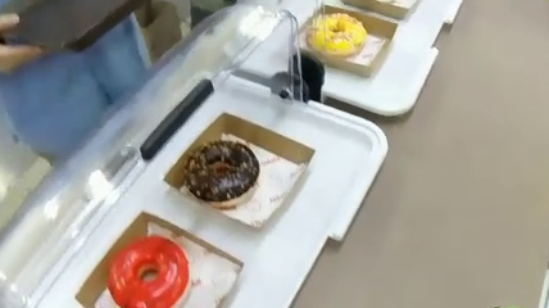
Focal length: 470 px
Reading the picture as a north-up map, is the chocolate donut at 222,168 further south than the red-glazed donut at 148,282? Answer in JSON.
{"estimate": "no"}

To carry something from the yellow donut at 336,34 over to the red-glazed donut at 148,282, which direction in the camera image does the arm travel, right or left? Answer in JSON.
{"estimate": "left"}

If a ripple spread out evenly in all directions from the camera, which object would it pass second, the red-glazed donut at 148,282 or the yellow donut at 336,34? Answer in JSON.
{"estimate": "the yellow donut"}

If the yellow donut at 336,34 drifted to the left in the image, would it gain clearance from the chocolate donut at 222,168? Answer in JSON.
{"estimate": "no"}

